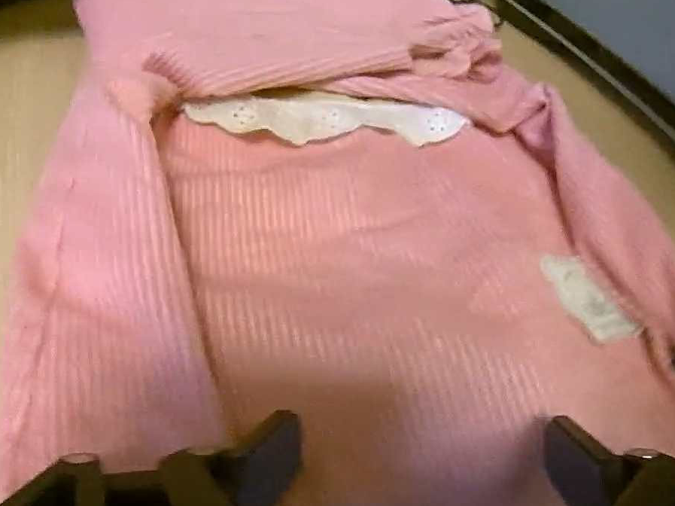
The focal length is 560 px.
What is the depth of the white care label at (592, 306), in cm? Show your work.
True size ≈ 4.7 cm
Edge pixels: (545, 256), (621, 337)
Apparent size = √((621 - 545)² + (337 - 256)²) = 111 px
Distance = focal length × true size / apparent size = 560 × 4.7 / 111 = 23.7 cm
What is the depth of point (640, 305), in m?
0.235
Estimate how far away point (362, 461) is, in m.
0.152
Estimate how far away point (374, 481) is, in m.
0.150
